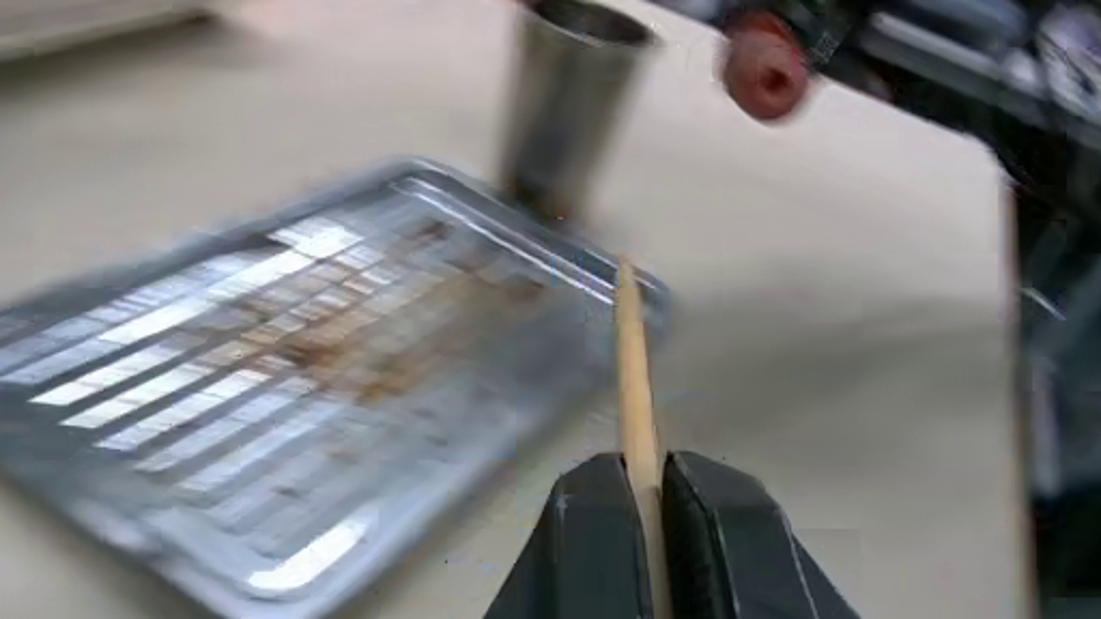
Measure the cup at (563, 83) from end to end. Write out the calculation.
True size ≈ 9.4 cm
Endpoints: (512, 199), (598, 4)
Apparent size = √((598 − 512)² + (199 − 4)²) = 213 px
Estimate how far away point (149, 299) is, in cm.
26.6
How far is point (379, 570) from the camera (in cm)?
21.7
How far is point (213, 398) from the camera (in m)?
0.243
